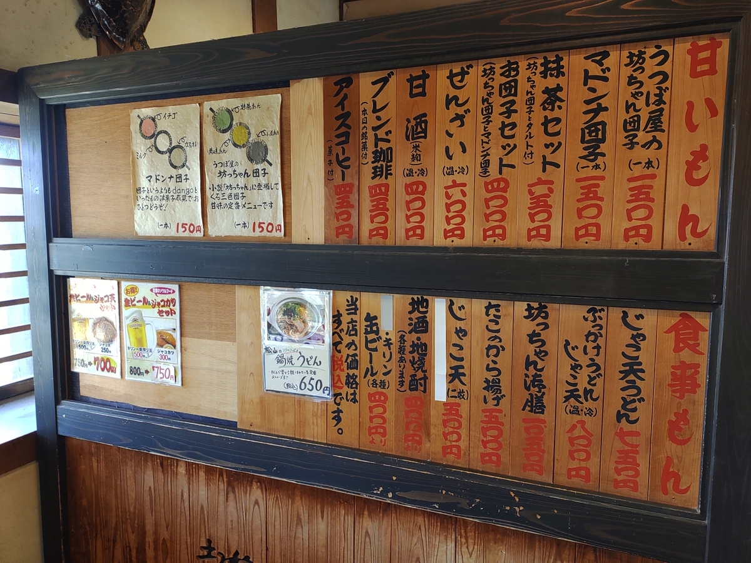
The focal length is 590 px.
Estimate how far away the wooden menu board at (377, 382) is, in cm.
144.9
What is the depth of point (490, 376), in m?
1.327
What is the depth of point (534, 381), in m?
1.288
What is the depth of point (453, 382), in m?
1.344
